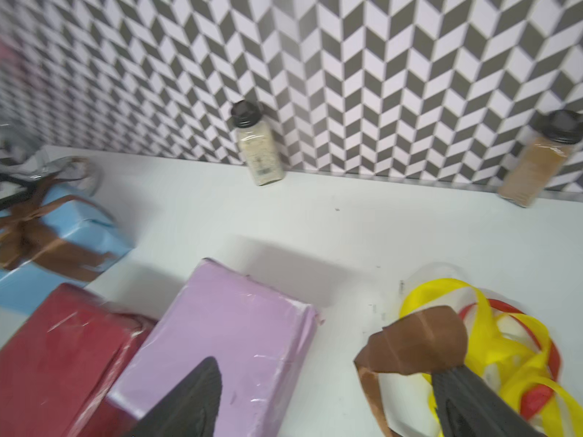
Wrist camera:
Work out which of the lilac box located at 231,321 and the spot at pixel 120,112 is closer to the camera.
lilac box located at 231,321
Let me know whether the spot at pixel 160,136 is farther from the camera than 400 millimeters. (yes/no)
yes
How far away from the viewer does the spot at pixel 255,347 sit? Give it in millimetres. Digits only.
210
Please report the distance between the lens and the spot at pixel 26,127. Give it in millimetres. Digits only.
600
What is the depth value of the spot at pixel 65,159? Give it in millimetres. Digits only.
549
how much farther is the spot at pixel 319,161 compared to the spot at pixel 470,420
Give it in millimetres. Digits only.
344
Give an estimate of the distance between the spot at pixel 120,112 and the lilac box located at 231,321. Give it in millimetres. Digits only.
454
